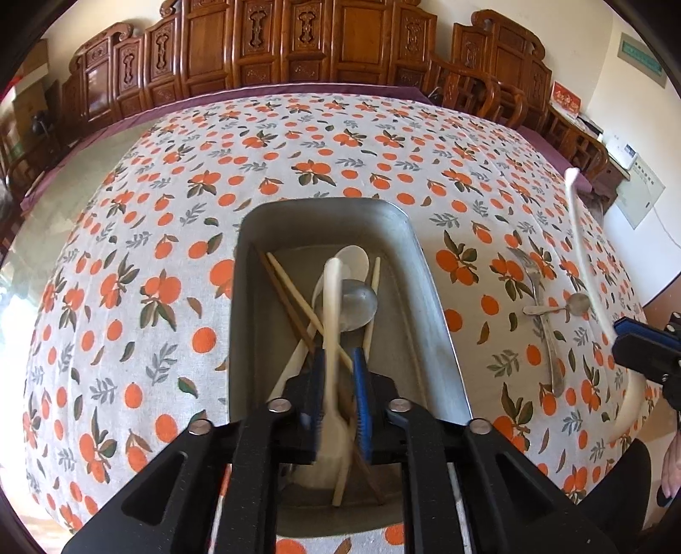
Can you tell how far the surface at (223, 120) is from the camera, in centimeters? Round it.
39 cm
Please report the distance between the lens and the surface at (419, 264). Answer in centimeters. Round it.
17 cm
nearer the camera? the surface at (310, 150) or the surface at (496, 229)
the surface at (496, 229)
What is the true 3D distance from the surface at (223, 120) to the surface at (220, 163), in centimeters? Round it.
19 cm
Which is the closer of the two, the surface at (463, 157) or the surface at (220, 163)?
the surface at (220, 163)
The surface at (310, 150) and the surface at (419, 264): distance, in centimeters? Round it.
25 cm
